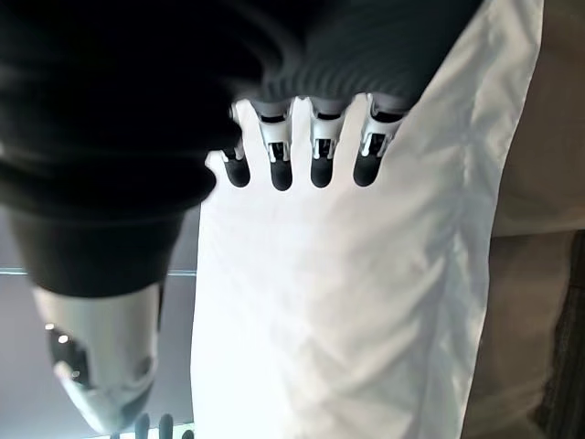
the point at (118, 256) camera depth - 0.068 m
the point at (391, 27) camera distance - 0.066 m
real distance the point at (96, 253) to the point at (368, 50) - 0.082 m
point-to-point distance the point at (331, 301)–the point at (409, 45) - 0.209 m
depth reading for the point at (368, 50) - 0.072 m
